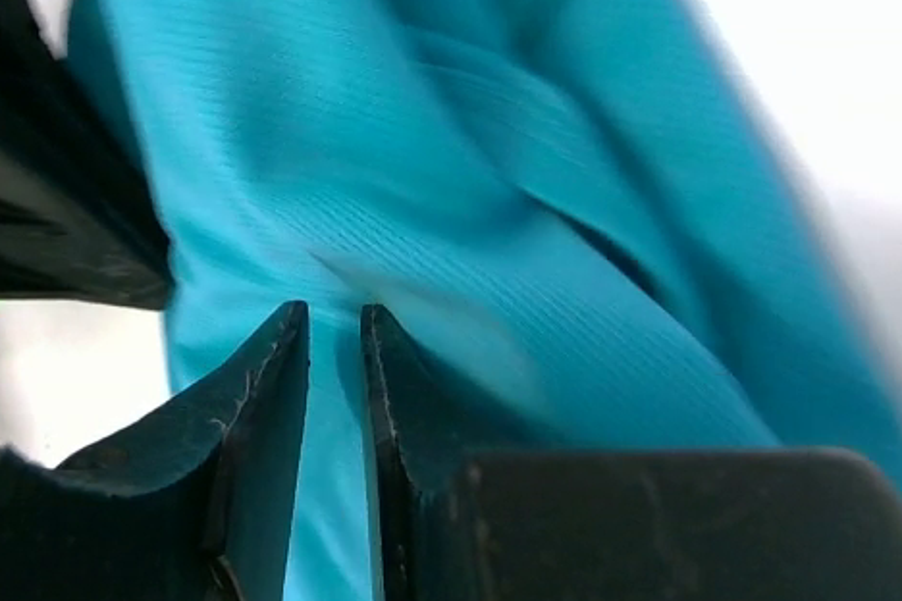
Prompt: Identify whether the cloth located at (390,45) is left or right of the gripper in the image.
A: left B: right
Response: B: right

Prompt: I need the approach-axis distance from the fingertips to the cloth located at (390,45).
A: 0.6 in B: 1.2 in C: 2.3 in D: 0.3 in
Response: B: 1.2 in

